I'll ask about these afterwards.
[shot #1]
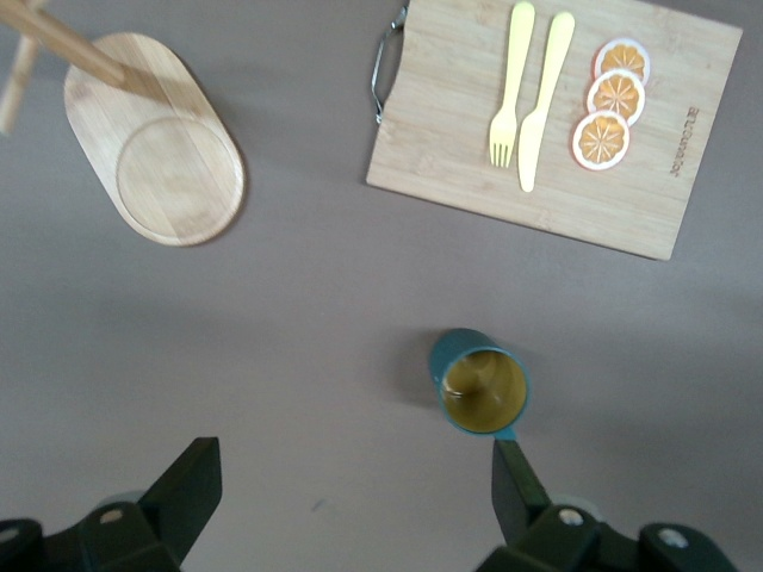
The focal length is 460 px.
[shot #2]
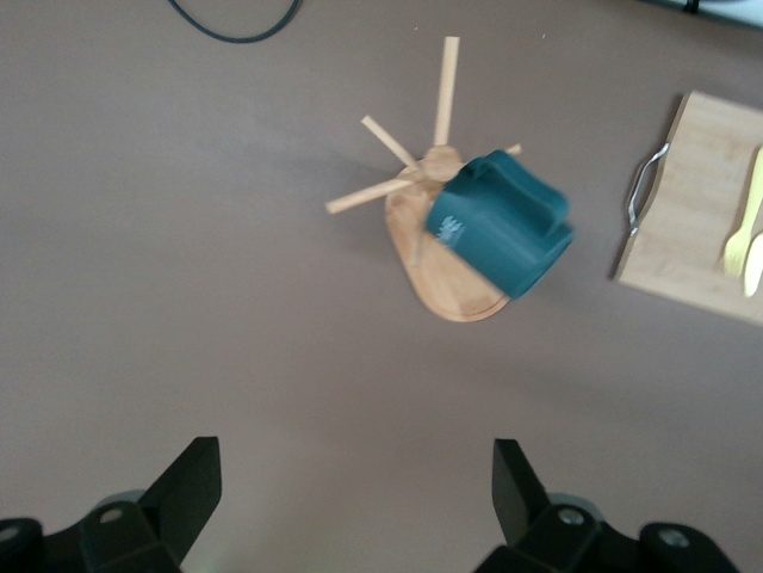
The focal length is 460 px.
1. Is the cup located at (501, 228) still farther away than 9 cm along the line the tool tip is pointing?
Yes.
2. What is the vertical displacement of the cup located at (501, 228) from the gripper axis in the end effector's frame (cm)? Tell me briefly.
I'd say 9 cm up.
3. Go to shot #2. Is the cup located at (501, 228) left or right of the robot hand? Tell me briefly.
I'm going with right.
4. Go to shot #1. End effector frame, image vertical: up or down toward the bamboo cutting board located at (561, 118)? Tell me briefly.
Up, in its own frame.
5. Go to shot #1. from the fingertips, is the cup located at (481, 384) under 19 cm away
No.
